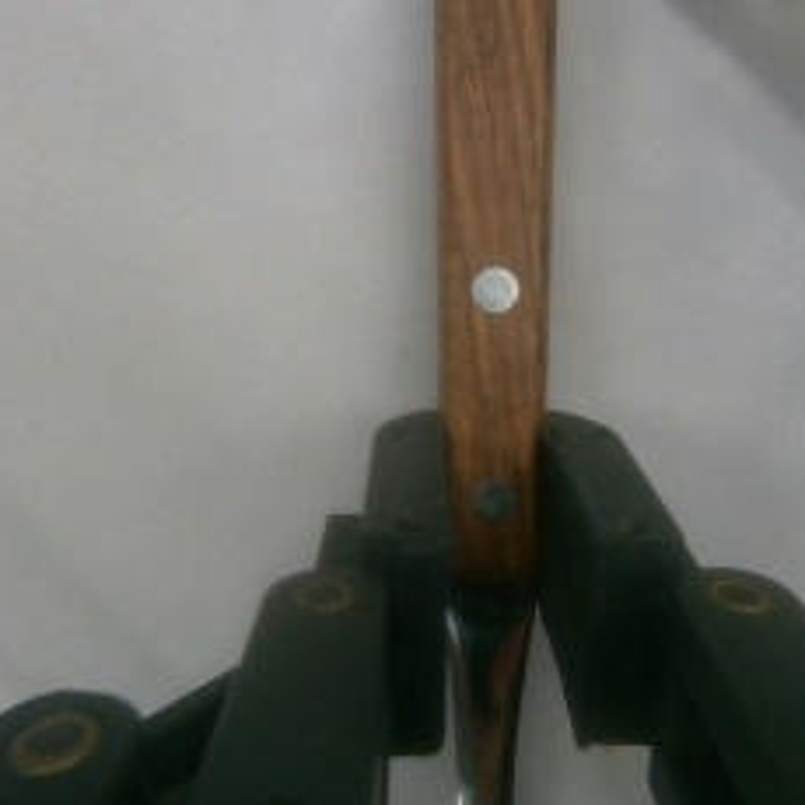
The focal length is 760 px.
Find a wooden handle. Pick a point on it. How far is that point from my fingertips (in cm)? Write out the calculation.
Where the fingertips would meet: pixel (482, 478), depth ≈ 11.2 cm
Wooden handle: pixel (498, 33), depth ≈ 8.1 cm
Forward = object depth - fingertip depth = 8.1 - 11.2 = -3.1 cm
Right of the fingertips ≈ -0.1 cm
Down from the fingertips ≈ -5.0 cm
Distance = √(forward² + right² + down²) = √((-3.1)² + (-0.1)² + (-5.0)²) = 5.9 cm
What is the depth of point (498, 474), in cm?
8.5
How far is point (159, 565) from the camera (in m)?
0.12
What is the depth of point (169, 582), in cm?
11.7
